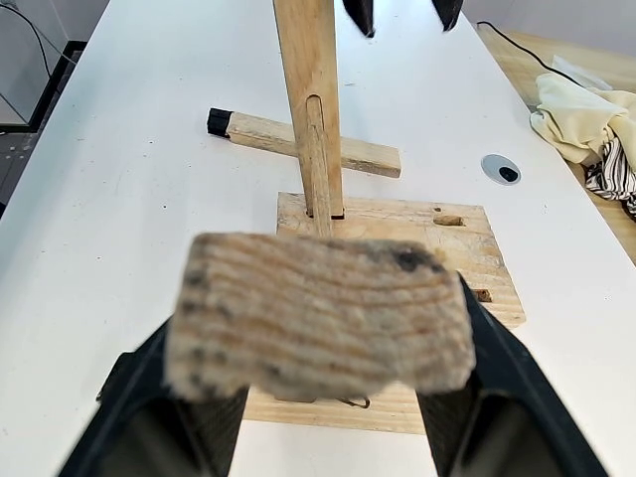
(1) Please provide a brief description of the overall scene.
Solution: A white table holds a flat wooden board with slots, an upright wooden post and a loose wooden bar with a black end. In the foreground, a dark gripper holds a piece of wood with its end grain facing the camera. Cream and striped fabric lies on a wooden surface beyond the right edge of the table.
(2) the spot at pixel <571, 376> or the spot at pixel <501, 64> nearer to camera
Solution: The spot at pixel <571, 376>.
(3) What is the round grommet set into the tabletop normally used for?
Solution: Routing cables through the table
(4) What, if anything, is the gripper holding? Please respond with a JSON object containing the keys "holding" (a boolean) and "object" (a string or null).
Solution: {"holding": true, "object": "piece of wood"}
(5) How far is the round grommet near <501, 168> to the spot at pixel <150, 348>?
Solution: 472 millimetres.
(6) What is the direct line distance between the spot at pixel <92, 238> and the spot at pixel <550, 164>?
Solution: 579 millimetres.
